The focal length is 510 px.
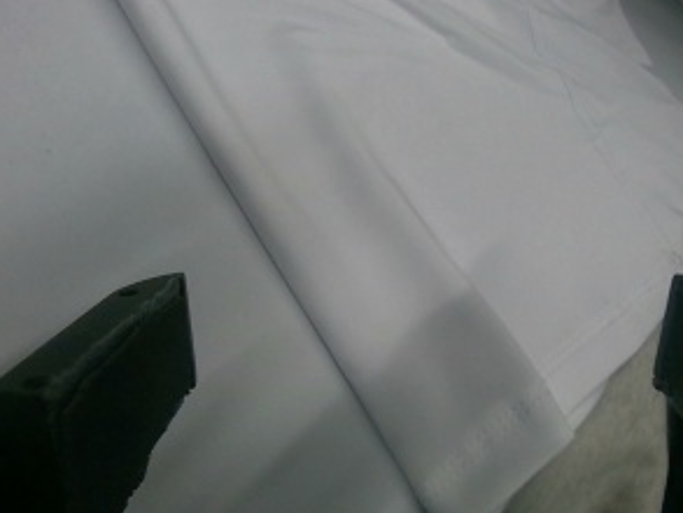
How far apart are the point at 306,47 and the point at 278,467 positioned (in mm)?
124

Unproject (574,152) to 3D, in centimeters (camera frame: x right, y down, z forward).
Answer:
(8.6, -3.8, 18.0)

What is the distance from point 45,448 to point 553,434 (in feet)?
0.398

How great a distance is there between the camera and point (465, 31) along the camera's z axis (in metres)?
0.189

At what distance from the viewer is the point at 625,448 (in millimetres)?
231

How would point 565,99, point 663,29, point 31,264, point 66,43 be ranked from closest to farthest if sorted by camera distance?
point 31,264 < point 66,43 < point 565,99 < point 663,29

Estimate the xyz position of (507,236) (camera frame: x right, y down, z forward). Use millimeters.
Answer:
(52, -6, 156)

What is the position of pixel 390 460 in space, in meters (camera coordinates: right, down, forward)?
(0.012, 0.049, 0.120)

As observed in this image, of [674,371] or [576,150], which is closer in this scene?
[674,371]

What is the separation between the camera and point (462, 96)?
0.174m

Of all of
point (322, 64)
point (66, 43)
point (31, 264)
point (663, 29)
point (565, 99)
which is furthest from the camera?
point (663, 29)

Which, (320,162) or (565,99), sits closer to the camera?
(320,162)

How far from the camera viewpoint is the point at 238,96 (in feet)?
0.485

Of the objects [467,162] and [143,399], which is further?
[467,162]

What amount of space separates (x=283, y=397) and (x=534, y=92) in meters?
0.146

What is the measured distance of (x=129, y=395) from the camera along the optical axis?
0.069 m

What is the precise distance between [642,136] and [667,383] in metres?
0.146

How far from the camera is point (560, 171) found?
0.570ft

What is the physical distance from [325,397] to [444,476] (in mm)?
35

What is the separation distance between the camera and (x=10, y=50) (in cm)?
13.5

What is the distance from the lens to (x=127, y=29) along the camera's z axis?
0.482ft

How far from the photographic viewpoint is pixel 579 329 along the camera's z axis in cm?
14.9

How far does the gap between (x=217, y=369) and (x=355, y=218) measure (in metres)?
0.055
